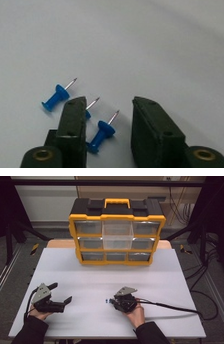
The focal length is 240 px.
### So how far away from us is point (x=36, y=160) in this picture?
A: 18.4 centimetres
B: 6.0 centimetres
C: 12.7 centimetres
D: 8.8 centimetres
B: 6.0 centimetres

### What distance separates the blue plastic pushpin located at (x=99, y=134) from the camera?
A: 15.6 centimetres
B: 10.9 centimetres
B: 10.9 centimetres

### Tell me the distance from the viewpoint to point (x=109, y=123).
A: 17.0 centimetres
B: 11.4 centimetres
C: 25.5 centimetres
B: 11.4 centimetres

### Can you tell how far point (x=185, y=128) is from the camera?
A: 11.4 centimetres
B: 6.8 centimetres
A: 11.4 centimetres

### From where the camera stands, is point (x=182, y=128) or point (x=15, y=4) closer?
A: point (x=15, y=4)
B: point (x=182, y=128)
B: point (x=182, y=128)

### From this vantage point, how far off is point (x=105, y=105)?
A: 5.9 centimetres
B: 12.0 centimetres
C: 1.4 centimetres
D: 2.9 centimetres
B: 12.0 centimetres

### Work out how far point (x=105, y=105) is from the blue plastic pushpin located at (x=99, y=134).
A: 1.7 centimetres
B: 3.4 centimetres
A: 1.7 centimetres

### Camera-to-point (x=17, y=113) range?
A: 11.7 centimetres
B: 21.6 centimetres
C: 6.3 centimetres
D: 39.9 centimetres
A: 11.7 centimetres

